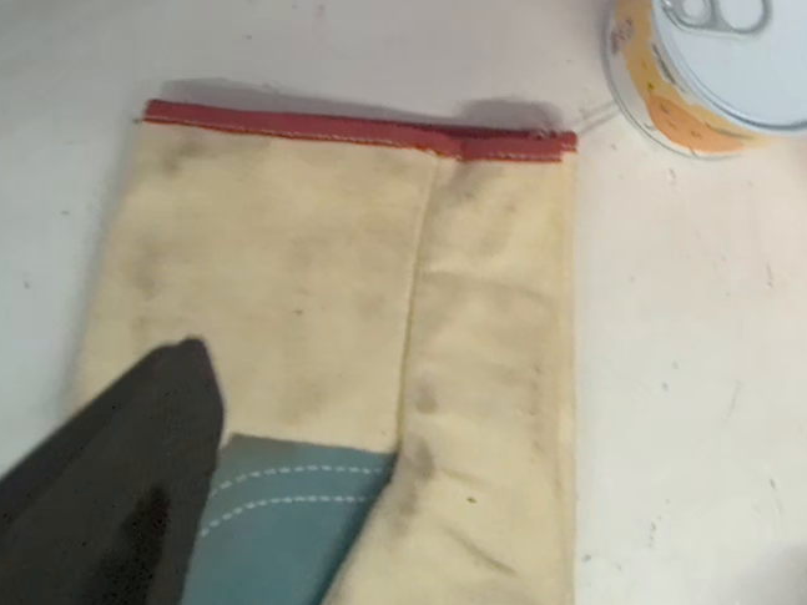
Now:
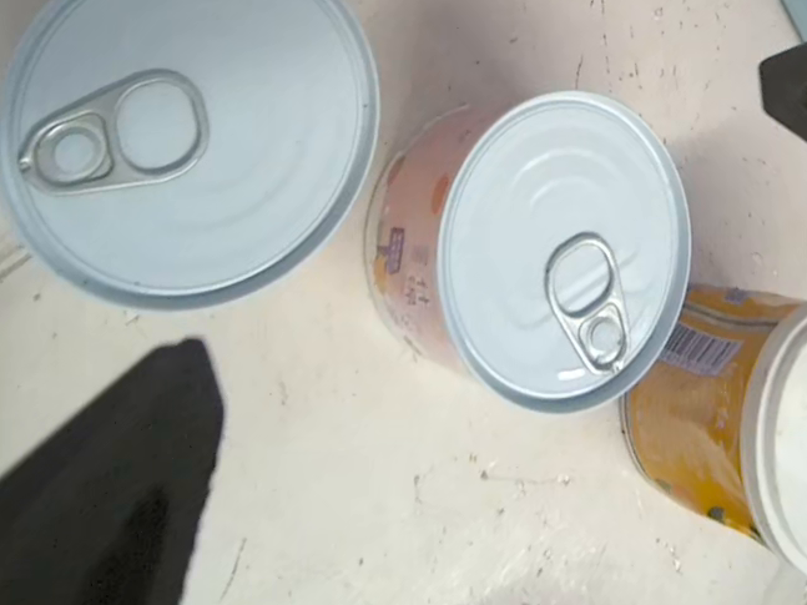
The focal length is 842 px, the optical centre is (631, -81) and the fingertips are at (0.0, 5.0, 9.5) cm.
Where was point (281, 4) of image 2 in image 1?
out of view
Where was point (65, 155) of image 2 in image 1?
[688, 5]
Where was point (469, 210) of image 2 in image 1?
out of view
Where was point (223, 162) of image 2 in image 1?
[781, 35]
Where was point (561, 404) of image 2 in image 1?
out of view
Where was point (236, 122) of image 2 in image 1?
[789, 10]
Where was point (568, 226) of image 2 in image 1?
out of view
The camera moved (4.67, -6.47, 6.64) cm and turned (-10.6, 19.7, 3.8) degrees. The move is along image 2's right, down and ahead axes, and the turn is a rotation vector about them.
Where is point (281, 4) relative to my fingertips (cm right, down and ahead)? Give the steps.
In image 1: out of view, so can't triangulate
Estimated depth ~ 19.8 cm
Right of the camera = (x - centre x) * depth / focal length = (281 - 631) * 19.8 / 842 = -8.2 cm
Down from the camera = (y - centre y) * depth / focal length = (4 - (-81)) * 19.8 / 842 = 2.0 cm
Offset = (right, down, depth) - fingertips = (-8.2, 2.0, 19.8) - (0.0, 5.0, 9.5) = (-8.2, -3.0, 10.3) cm
Between the fingers? no
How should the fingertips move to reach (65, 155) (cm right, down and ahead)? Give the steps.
In image 1: (688, 5)
Lens distortion: small
Corrected for the turn = (688, 5) rotated by (10.6, -19.7, -3.8) degrees = (392, -147)
Disparity in x = 392 - 65 = 327 px
Pixels from centre = 392 - 631 = -239 px
Depth = (focal length * move right - pixels from centre * move ahead) / disparity = (842 * 4.67 - (-239) * 6.64) / 327 = (3932.14 - (-1586.96)) / 327 = 5519.1 / 327 = 16.9 cm
Right of the camera ~ -11.4 cm
Down from the camera ~ 4.4 cm
Offset = (right, down, depth) - fingertips = (-11.4, 4.4, 16.9) - (0.0, 5.0, 9.5) = (-11.4, -0.6, 7.4) cm
Between the fingers? no
